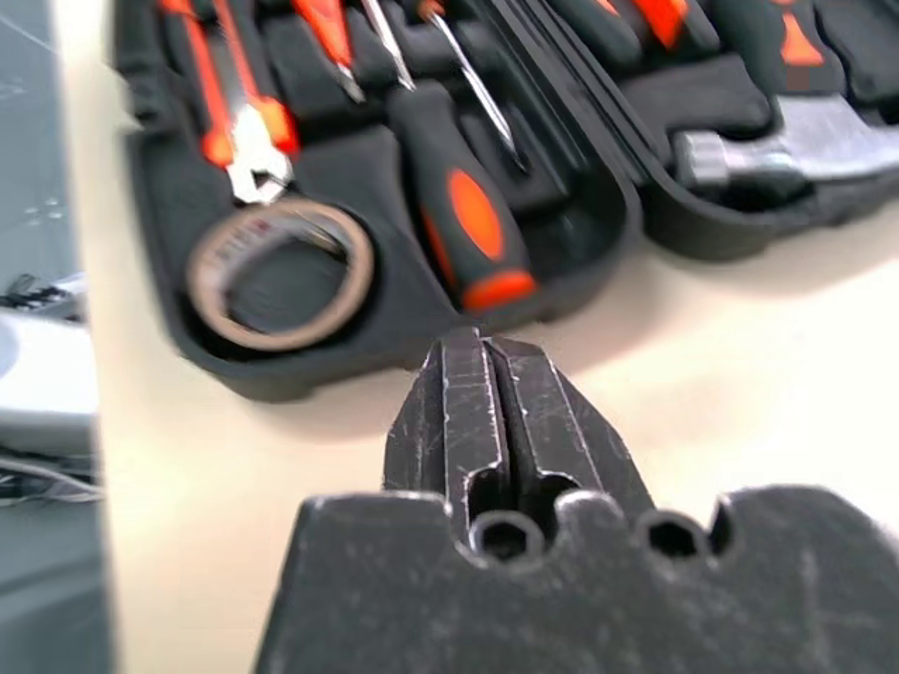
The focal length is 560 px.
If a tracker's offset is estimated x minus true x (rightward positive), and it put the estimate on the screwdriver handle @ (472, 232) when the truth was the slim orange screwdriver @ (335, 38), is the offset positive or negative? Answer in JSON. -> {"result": "positive"}
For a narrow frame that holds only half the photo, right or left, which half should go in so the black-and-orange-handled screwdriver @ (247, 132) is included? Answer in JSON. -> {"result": "left"}
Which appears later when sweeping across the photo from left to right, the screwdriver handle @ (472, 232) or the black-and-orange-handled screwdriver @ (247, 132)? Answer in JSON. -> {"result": "the screwdriver handle"}
